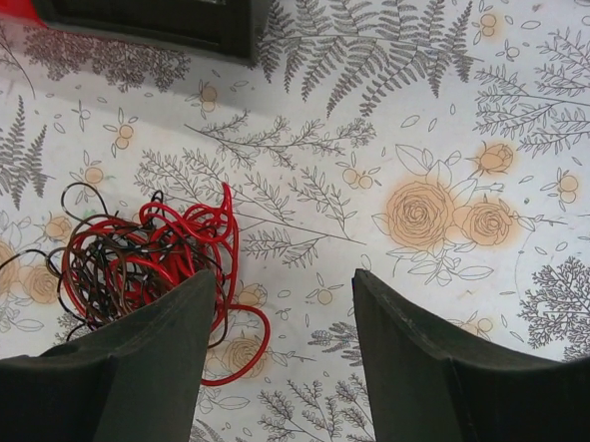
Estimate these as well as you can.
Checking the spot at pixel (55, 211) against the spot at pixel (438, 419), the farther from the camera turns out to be the spot at pixel (55, 211).
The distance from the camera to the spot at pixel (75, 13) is 17.8 cm.
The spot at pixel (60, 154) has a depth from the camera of 26.1 cm.
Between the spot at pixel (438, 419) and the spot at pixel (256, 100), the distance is 22.1 cm.
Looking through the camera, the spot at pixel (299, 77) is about 24.9 cm away.
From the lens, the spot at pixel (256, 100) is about 25.1 cm away.
